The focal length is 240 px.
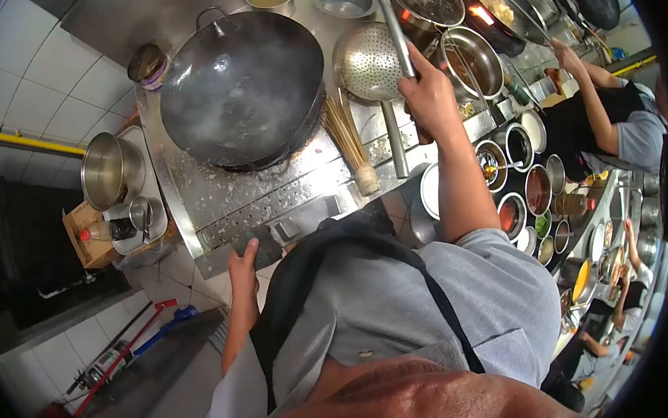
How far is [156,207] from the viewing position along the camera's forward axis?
66.6cm

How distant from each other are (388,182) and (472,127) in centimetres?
39.4

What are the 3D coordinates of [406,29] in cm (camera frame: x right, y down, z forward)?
(26.8, -60.1, 62.1)

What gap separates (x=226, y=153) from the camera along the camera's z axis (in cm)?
51.6

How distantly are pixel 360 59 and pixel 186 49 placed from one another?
20.34 inches

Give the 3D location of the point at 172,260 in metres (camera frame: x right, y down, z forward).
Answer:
(-1.041, 0.364, 1.277)

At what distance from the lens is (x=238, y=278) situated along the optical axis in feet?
1.484

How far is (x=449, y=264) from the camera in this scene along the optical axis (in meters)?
0.229

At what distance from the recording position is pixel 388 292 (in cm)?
22.2

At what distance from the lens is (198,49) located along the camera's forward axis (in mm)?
458

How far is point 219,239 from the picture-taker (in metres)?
0.677

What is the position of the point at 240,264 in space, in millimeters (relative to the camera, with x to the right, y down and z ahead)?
(-190, 117, 458)

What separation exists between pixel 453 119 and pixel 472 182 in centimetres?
9.5

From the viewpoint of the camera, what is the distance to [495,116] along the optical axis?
676 mm

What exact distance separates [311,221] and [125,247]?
0.739 meters

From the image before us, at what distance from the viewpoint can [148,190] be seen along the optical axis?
0.655 meters
